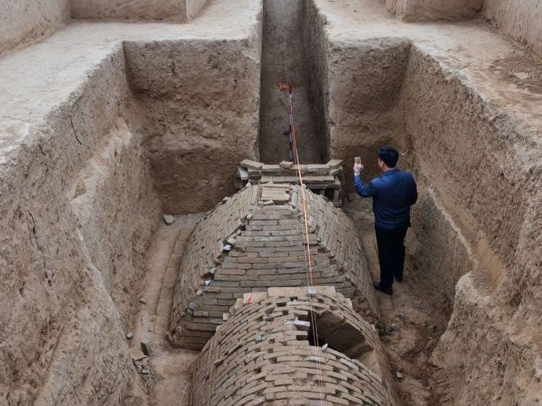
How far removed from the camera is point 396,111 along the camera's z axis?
618 cm

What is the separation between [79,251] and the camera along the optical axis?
122 inches

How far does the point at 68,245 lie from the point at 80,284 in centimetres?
26

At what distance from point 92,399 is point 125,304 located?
1.72m

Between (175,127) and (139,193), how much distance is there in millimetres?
1001

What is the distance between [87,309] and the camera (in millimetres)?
3009

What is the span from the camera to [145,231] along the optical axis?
556 centimetres

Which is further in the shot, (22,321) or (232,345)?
(232,345)

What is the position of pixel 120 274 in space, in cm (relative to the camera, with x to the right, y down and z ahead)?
(-132, 62, 455)

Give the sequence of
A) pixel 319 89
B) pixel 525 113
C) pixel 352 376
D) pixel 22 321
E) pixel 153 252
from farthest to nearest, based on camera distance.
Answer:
pixel 319 89 > pixel 153 252 > pixel 525 113 > pixel 352 376 > pixel 22 321

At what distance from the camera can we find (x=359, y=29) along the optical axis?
6405mm

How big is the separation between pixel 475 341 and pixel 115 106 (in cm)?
392

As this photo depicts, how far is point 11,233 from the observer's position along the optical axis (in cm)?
238

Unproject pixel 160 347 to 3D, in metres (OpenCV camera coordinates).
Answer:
(-0.94, 1.23, 4.43)

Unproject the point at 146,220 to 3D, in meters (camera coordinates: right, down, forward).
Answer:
(-1.36, 0.19, 5.67)

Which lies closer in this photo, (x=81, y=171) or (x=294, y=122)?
(x=81, y=171)

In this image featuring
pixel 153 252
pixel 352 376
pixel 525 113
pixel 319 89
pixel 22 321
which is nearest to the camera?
pixel 22 321

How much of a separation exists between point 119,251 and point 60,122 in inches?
53.5

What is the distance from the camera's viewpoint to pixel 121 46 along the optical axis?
568 cm

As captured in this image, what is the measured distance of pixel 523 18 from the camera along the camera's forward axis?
17.6 ft

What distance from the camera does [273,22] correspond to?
9.68 meters

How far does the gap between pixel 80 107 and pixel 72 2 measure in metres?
3.29
